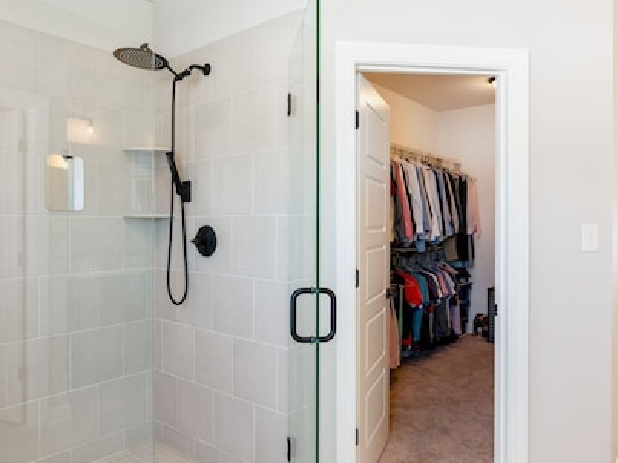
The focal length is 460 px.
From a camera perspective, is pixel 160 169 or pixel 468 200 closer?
pixel 160 169

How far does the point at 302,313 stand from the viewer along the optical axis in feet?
6.34

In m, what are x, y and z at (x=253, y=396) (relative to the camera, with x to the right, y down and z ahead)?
(-0.26, 0.77, 2.09)

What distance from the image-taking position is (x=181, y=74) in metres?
2.30

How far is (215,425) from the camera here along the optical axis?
2.21 meters

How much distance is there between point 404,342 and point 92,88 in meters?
3.22

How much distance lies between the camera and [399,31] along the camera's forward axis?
2.04 metres

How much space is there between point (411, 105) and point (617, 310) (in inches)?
132

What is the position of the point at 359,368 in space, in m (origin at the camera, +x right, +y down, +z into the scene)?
(0.22, 0.63, 2.09)

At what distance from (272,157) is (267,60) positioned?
1.45 feet

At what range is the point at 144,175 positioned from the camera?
2.30 metres

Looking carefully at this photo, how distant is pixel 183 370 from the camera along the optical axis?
2349 mm

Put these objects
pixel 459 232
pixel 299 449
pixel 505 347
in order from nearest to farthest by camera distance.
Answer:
pixel 299 449, pixel 505 347, pixel 459 232

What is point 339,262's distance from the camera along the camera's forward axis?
1985mm

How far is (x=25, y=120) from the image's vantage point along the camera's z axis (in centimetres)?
189

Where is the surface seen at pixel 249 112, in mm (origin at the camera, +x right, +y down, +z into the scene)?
(-287, -551, 2130)

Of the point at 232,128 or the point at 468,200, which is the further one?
the point at 468,200

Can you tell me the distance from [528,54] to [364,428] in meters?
1.83

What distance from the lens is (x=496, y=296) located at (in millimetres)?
2200

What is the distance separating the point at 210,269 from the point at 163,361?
0.63m

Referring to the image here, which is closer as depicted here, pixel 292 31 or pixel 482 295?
pixel 292 31

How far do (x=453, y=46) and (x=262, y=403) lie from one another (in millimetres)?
1792

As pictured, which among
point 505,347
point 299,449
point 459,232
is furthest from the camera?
point 459,232
